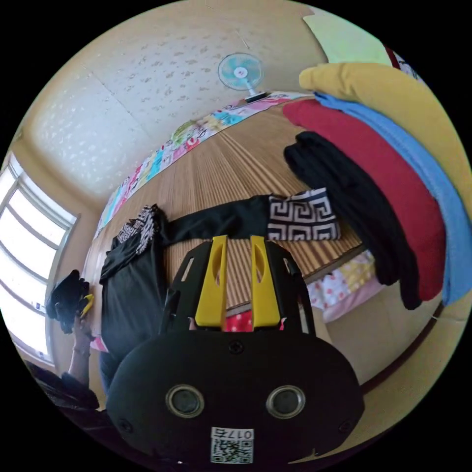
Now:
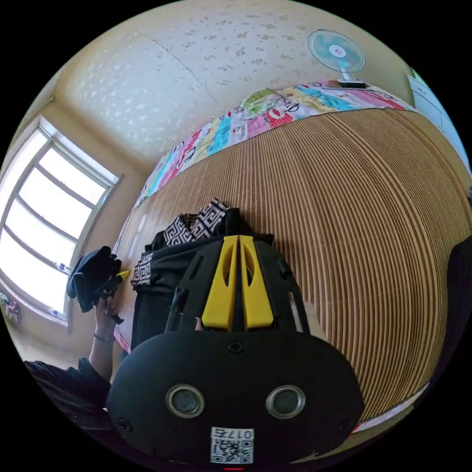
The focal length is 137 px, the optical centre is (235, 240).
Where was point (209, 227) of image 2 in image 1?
[144, 219]
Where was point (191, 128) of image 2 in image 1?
[134, 164]
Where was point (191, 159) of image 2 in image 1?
[135, 188]
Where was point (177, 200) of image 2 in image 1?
[127, 217]
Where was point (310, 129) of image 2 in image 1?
[206, 146]
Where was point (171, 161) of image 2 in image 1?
[121, 193]
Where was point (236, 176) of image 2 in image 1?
[161, 189]
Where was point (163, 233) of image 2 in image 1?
[118, 236]
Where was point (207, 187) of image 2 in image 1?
[145, 202]
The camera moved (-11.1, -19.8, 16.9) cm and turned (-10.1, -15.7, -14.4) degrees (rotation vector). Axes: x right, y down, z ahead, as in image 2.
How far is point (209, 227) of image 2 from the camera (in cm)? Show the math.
In image 1: (144, 219)
Lens distortion: too large to triangulate
Depth by eye ≈ 33.0 cm
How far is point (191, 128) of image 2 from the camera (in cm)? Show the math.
In image 1: (134, 164)
Lens distortion: too large to triangulate
Depth by eye ≈ 103.0 cm
